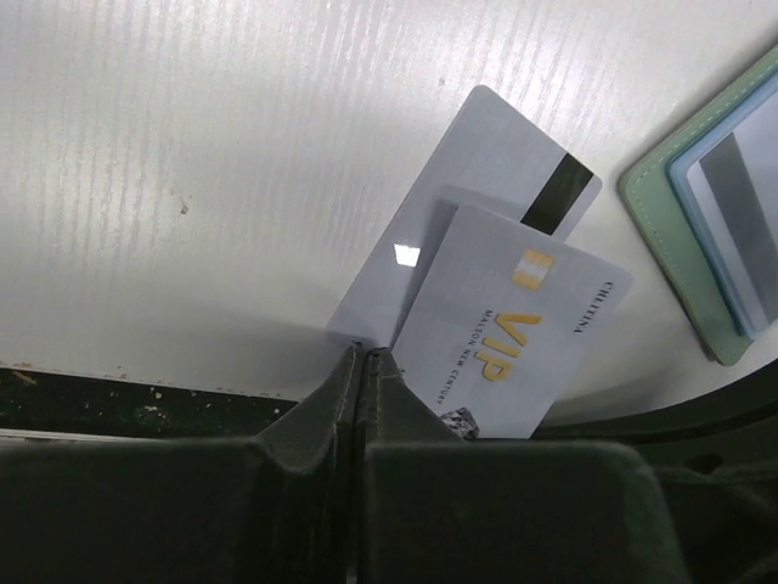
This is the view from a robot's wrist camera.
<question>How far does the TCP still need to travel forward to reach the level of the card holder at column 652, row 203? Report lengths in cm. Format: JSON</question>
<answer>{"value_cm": 3.8}</answer>
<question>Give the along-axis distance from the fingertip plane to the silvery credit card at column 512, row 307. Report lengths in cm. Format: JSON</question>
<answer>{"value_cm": 0.8}</answer>
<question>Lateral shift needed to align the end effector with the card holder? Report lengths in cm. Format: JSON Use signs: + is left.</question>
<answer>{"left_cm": -8.9}</answer>
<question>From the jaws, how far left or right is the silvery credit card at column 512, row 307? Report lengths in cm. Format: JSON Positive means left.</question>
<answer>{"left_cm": -4.2}</answer>
